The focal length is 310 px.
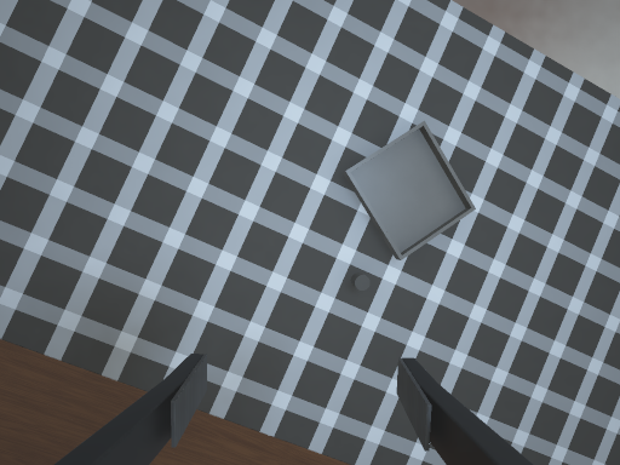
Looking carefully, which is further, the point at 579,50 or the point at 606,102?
the point at 579,50

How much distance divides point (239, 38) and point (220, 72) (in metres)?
0.04

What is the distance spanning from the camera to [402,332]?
353 millimetres

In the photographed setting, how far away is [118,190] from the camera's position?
0.31 metres

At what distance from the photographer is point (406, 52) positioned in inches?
13.64

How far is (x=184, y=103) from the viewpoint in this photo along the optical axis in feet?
1.04

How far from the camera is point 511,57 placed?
1.188ft

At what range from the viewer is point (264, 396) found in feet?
1.10

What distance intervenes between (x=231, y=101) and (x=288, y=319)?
0.24 m

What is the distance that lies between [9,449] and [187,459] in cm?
23.9

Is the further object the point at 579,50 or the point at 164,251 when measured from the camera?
the point at 579,50

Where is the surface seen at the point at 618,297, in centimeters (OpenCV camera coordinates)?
(38.2, 8.0, 38.7)

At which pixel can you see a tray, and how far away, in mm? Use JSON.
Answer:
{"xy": [409, 190], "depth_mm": 347}

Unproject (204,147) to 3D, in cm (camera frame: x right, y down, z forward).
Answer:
(-10.9, -8.8, 32.2)

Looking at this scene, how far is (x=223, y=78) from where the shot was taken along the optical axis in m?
0.32

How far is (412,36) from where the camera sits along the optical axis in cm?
34.7

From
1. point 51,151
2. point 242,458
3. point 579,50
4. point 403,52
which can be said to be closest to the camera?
point 51,151

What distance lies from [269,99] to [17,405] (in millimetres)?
597
